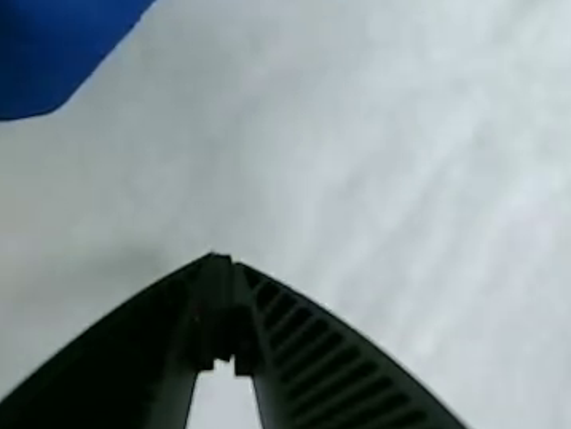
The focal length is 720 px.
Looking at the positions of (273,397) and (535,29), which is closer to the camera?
(273,397)

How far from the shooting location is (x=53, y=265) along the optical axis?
13.6 cm

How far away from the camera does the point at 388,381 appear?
99 mm

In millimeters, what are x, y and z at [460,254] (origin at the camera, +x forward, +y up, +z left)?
(137, -7, -33)

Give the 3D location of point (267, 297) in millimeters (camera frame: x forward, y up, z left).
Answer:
(122, -14, 3)

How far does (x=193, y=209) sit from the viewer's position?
0.445ft

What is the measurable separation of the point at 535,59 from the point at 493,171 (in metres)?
0.022

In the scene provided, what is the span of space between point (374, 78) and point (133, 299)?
0.194ft

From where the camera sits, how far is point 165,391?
99 mm

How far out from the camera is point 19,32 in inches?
3.85

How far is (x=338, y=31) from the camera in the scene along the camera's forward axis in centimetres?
13.2

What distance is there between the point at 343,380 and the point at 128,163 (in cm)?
6.1

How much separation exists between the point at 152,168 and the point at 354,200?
0.039m

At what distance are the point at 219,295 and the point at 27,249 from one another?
4.1cm

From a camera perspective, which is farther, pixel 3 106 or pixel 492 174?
pixel 492 174

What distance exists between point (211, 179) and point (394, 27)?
0.044 metres

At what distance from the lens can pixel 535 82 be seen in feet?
0.438

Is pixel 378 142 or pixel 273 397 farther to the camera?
pixel 378 142

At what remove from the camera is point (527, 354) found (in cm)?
13.9

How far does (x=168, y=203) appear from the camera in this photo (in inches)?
5.33

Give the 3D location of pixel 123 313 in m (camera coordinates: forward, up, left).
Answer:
(0.112, -0.015, 0.025)
